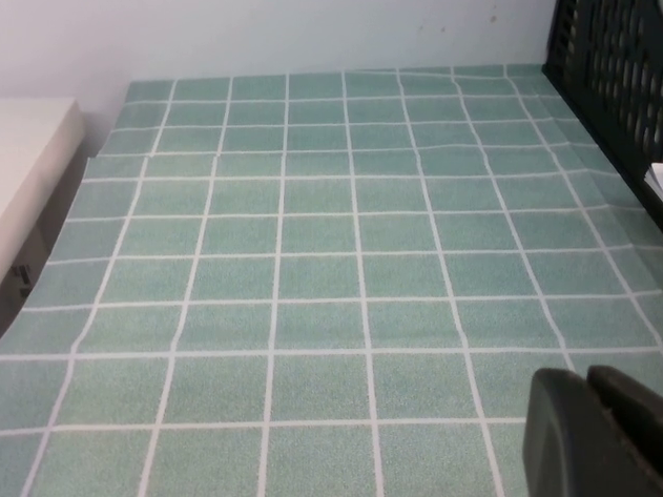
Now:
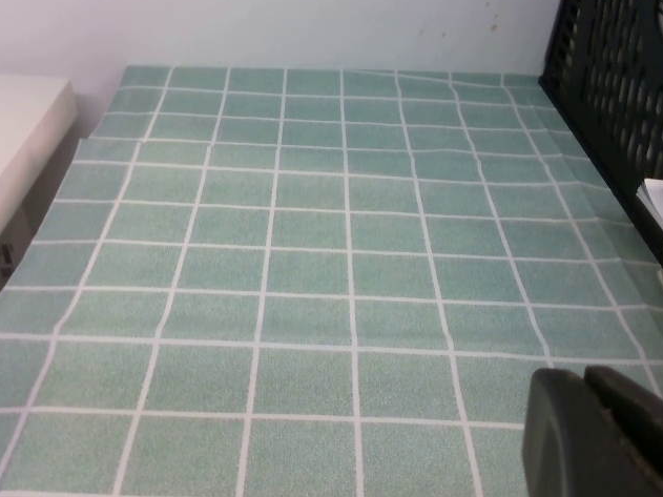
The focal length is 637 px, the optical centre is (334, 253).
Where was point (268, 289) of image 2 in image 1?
[280, 296]
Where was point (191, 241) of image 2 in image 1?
[202, 252]
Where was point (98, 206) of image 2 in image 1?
[109, 223]
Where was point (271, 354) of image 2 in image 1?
[286, 361]
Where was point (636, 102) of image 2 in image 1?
[640, 85]
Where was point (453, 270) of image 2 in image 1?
[464, 266]
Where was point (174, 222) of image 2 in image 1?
[185, 234]
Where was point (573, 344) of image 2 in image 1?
[588, 334]
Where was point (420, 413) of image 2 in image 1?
[437, 412]
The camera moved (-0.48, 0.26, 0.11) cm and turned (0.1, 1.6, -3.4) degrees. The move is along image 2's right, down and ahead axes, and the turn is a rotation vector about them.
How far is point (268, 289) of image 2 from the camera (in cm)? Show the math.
Match in image 1: (280, 296)
Lens distortion: small
Corrected for the turn = (280, 296) rotated by (-0.1, -1.6, 3.4) degrees = (260, 293)
Shift in x = 260 - 268 = -8 px, too small to triangulate
Depth ≈ 36.4 cm
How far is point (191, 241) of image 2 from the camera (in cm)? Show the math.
Match in image 1: (202, 252)
Lens distortion: small
Corrected for the turn = (202, 252) rotated by (-0.1, -1.6, 3.4) degrees = (184, 245)
Shift in x = 184 - 191 = -7 px, too small to triangulate
Depth ≈ 39.3 cm
